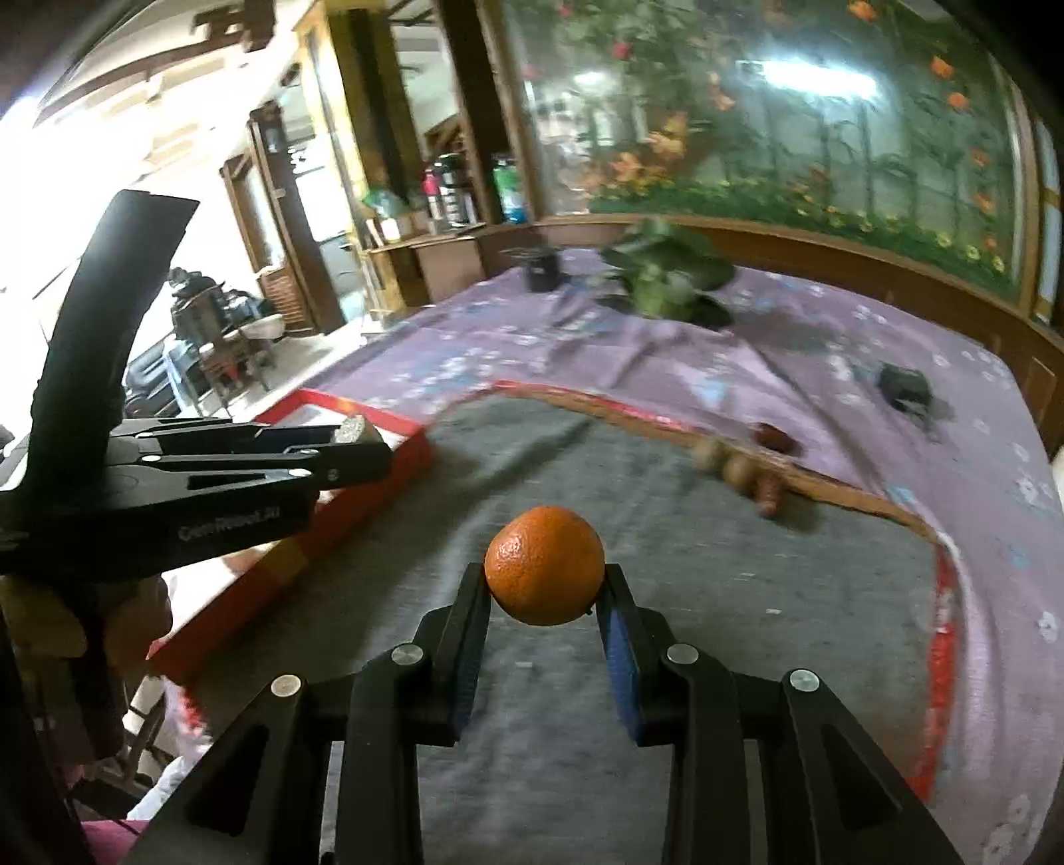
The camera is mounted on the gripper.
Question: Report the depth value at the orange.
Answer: It's about 10.0 cm away.

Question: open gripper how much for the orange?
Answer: 3.2 cm, roughly.

